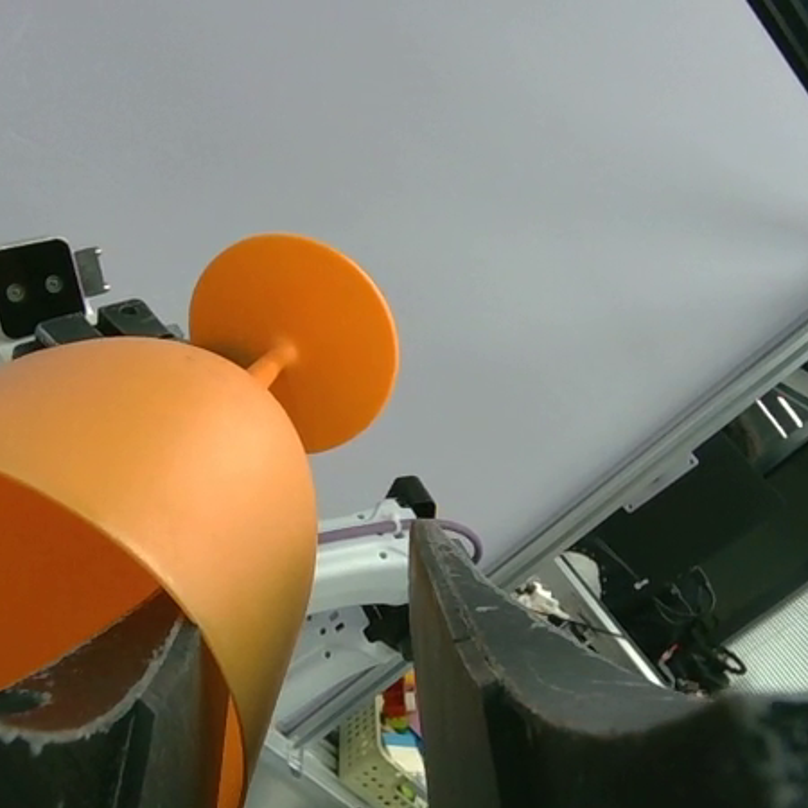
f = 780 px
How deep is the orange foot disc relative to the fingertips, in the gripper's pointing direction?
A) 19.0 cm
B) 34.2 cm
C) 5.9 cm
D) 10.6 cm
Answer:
D
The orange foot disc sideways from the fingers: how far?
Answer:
left by 1.4 cm
